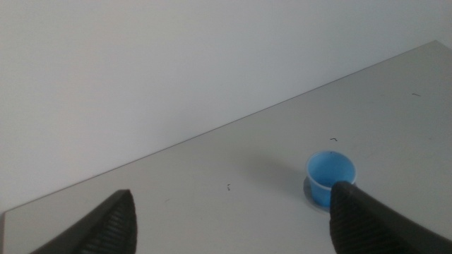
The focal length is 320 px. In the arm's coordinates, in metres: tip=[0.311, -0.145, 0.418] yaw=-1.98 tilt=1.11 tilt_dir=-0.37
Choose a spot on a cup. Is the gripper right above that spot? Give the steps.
Cup: at (330, 168)
Where the gripper would land: below the picture
Offset right in the picture ≈ 0.140 m
Offset up in the picture ≈ 0.253 m
Picture right, in the arm's axes = (cos(yaw), sin(yaw)) = (cos(-1.98), sin(-1.98)) = (-0.398, -0.917)
Picture up, in the arm's axes = (-sin(yaw), cos(yaw)) = (0.917, -0.398)
Move = offset right × picture right + offset up × picture up = 0.140 × (-0.398, -0.917) + 0.253 × (0.917, -0.398) = (0.176, -0.229) m
New position = tip + move = (0.311, -0.145) + (0.176, -0.229) = (0.487, -0.374) m
Distance to move = √(0.176² + (-0.229)²) = 0.289 m
Lined up (within 0.02 m)? 0.289 ≥ 0.02, so no
